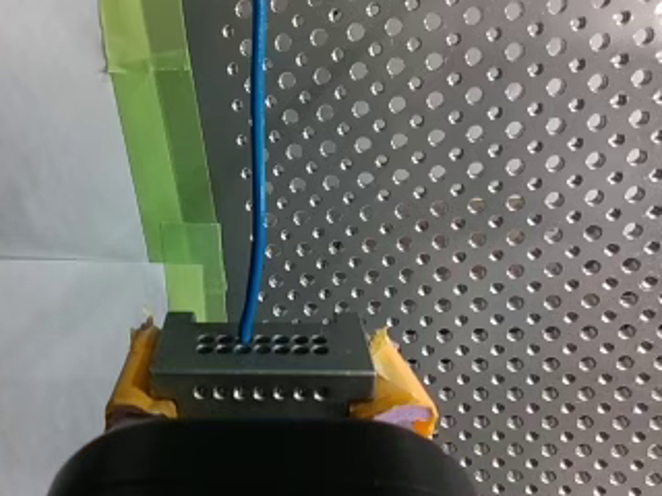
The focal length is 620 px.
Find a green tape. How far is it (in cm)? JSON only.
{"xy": [141, 23], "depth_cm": 36.0}
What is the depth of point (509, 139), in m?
0.337
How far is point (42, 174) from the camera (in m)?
0.408
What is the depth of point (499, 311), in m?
0.370
